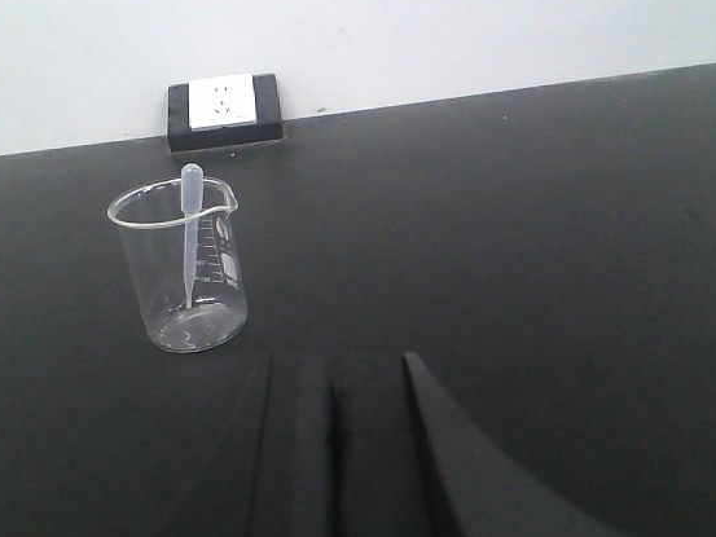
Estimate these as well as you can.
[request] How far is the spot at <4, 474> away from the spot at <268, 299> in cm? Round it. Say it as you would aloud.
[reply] twenty centimetres
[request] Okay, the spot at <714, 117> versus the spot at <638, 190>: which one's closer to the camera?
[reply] the spot at <638, 190>
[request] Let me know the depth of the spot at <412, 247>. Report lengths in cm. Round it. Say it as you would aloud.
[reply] fifty-two centimetres
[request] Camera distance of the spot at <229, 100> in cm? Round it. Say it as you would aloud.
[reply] eighty-two centimetres
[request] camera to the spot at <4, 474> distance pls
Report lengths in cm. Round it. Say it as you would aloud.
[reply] thirty-four centimetres
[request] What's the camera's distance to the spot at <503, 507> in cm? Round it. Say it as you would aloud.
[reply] seven centimetres
